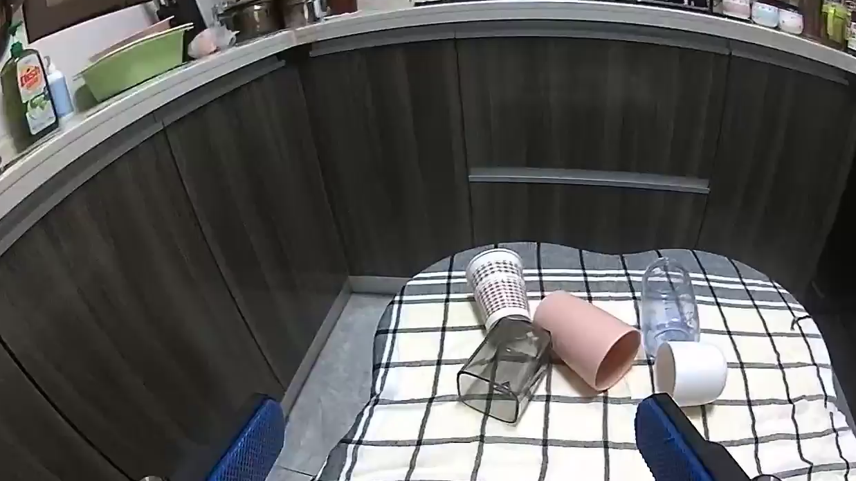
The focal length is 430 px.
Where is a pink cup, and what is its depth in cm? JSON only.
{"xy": [587, 338], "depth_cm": 40.8}
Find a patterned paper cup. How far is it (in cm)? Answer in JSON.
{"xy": [499, 283], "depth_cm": 48.9}
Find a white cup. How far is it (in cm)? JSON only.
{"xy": [693, 371], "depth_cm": 36.0}
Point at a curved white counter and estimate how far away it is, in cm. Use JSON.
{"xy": [533, 7], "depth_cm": 71.1}
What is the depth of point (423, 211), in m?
1.089
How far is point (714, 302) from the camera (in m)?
0.506
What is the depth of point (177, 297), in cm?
59.8
